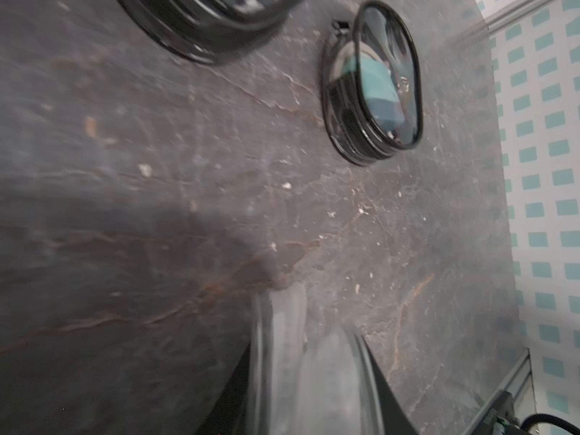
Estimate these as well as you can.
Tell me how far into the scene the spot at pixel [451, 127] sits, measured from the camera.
about 330mm
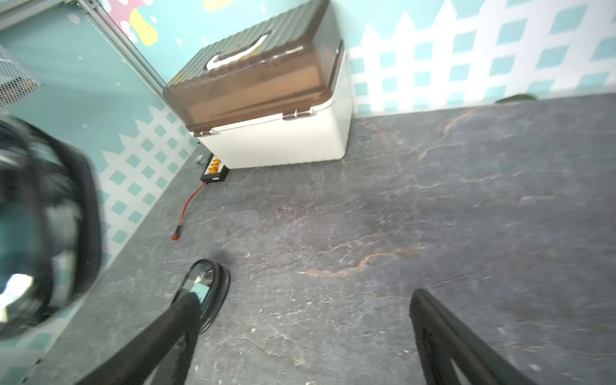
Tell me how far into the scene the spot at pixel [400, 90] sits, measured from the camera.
about 456mm
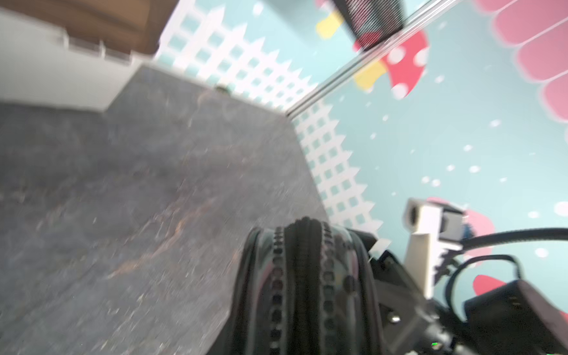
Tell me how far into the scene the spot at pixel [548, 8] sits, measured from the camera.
about 468mm
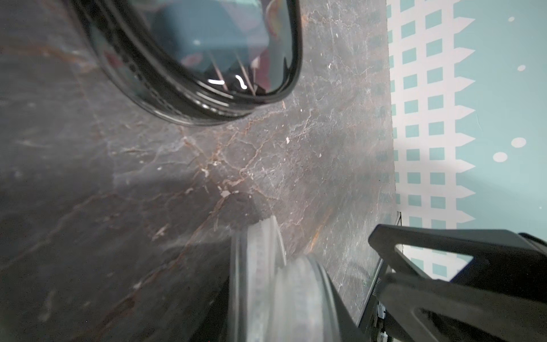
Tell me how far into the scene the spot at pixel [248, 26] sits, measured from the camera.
about 72mm
